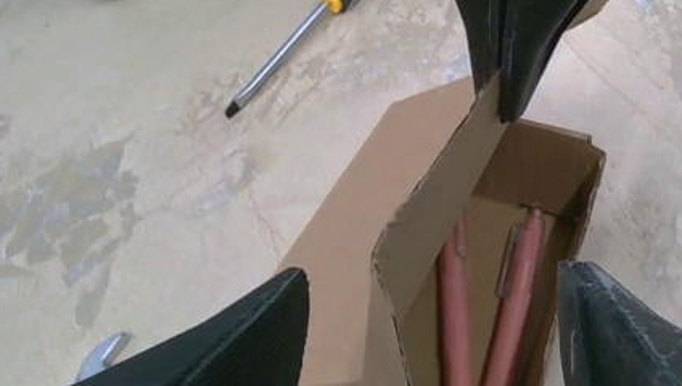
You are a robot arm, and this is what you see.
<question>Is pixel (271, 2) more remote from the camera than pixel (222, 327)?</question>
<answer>Yes.</answer>
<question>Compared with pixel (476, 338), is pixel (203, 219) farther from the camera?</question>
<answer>Yes.</answer>
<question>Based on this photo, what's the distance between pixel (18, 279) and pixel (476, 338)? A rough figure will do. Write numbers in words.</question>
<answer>Twenty-four centimetres.</answer>
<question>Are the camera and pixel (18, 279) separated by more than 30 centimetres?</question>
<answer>Yes.</answer>
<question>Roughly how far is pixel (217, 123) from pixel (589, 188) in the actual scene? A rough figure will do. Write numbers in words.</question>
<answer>Twenty-two centimetres.</answer>
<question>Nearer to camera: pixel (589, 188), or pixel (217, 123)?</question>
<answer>Pixel (589, 188).</answer>
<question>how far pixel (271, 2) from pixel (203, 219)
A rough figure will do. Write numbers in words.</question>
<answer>Seventeen centimetres.</answer>
